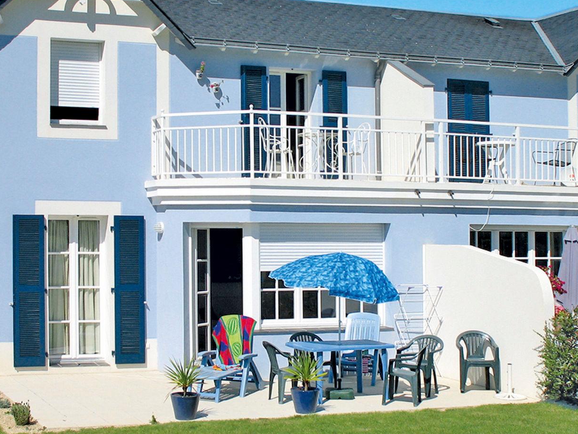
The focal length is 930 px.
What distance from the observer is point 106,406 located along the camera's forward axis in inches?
488

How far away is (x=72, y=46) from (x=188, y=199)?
139 inches

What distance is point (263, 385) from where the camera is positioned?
14380mm

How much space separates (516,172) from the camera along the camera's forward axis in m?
17.1

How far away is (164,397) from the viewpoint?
13249 millimetres

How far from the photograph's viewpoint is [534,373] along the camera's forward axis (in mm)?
13109

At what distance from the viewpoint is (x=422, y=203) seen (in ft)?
51.6

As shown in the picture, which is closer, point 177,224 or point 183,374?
point 183,374

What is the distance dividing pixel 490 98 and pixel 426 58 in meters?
1.72

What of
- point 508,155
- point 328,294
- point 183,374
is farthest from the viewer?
point 508,155

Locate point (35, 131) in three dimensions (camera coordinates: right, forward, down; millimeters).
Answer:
(-4205, 15624, -1412)

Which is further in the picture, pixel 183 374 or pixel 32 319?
pixel 32 319

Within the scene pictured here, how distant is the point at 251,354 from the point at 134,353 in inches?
118

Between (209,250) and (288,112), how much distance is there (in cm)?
271

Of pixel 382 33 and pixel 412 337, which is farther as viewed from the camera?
pixel 382 33

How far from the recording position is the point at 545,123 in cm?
1890

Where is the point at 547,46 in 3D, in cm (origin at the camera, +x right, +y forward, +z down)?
(554, 1982, -365)

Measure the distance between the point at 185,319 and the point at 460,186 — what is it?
518cm

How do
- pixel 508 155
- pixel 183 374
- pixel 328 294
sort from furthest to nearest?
pixel 508 155 > pixel 328 294 > pixel 183 374

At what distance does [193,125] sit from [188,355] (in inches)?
160

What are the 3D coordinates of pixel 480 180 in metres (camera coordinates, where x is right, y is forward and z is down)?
(3.45, 16.72, -0.66)

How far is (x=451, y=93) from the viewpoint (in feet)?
60.3

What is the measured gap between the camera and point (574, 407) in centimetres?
1216
